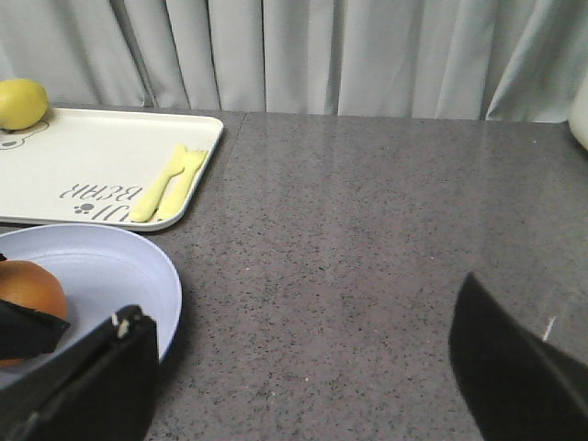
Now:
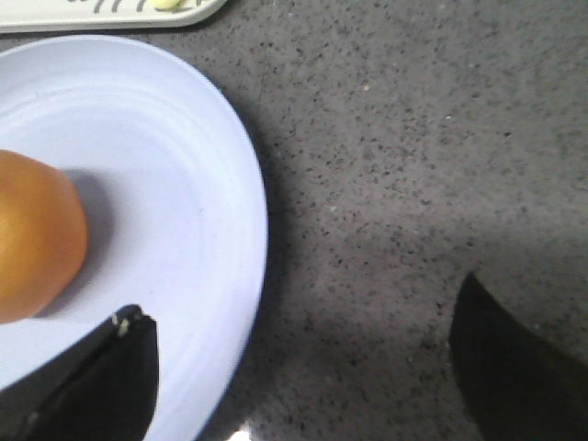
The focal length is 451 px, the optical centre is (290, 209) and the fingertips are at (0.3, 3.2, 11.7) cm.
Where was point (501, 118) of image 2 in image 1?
[315, 287]
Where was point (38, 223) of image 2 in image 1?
[46, 299]
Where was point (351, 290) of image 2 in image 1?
[222, 366]
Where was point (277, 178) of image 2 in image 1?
[188, 308]
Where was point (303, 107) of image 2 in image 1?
[210, 275]
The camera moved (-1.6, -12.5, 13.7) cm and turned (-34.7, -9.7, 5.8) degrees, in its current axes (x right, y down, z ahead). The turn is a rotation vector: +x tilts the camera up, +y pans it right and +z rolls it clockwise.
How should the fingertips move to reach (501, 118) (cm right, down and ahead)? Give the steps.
In image 1: (315, 287)
Lens distortion: small
With the camera's turn undone = (315, 287) rotated by (34.7, 9.7, -5.8) degrees = (395, -10)
Shift in y = -10 − 118 = -128 px
Pixels from centre = -10 − 209 = -219 px
Depth = (focal length × move down − pixels from centre × move ahead) ÷ shift = (451 × (-12.5) − (-219) × 13.7) ÷ (-128) = (-5637.5 − (-3000.3)) ÷ (-128) = -2637.2 ÷ (-128) = 20.6 cm
Right of the camera = (x − centre x) × depth ÷ focal length = (501 − 290) × 20.6 ÷ 451 = 9.6 cm
Down from the camera = (y − centre y) × depth ÷ focal length = (118 − 209) × 20.6 ÷ 451 = -4.2 cm
Offset = (right, down, depth) − fingertips = (9.6, -4.2, 20.6) − (0.3, 3.2, 11.7) = (9.3, -7.4, 8.9) cm
Between the fingers? no
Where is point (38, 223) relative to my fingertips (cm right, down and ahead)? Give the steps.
In image 1: (46, 299)
Lens distortion: small
With the camera's turn undone = (46, 299) rotated by (34.7, 9.7, -5.8) degrees = (125, 38)
Shift in y = 38 − 223 = -185 px
Pixels from centre = 38 − 209 = -171 px
Depth = (focal length × move down − pixels from centre × move ahead) ÷ shift = (451 × (-12.5) − (-171) × 13.7) ÷ (-185) = (-5637.5 − (-2342.7)) ÷ (-185) = -3294.8 ÷ (-185) = 17.8 cm
Right of the camera = (x − centre x) × depth ÷ focal length = (38 − 290) × 17.8 ÷ 451 = -9.9 cm
Down from the camera = (y − centre y) × depth ÷ focal length = (223 − 209) × 17.8 ÷ 451 = 0.6 cm
Offset = (right, down, depth) − fingertips = (-9.9, 0.6, 17.8) − (0.3, 3.2, 11.7) = (-10.2, -2.6, 6.1) cm
Between the fingers? no
